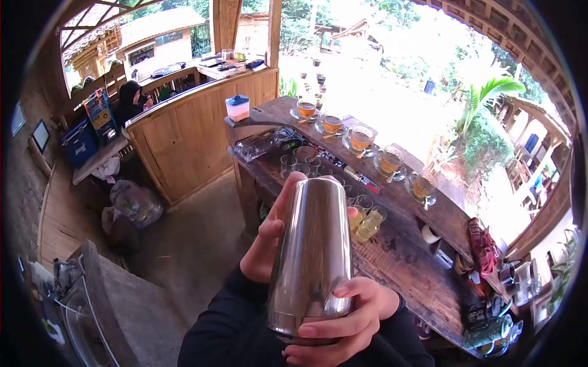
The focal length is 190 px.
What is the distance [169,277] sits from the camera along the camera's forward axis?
3.568 ft

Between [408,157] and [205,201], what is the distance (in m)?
1.62

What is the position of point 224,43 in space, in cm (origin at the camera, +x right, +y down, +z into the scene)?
(-96.5, -183.0, 188.7)

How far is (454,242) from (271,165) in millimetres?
762

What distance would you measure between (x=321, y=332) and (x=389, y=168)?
1.975 ft

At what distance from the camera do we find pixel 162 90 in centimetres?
173.0

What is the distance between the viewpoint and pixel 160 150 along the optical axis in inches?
42.11

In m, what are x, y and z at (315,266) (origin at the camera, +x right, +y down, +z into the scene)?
(0.016, 0.074, 0.153)

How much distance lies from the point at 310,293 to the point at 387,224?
0.61m

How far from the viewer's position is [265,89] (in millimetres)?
1548

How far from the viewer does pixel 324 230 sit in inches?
6.72

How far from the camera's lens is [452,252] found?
0.54 m

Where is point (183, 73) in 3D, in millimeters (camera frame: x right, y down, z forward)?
(-1354, -1284, 1681)

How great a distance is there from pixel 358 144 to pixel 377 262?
0.42 m

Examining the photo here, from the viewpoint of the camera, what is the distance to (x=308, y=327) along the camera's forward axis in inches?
4.11

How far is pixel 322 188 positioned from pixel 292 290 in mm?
102

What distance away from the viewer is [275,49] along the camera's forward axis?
4.411ft

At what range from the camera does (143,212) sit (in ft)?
3.83
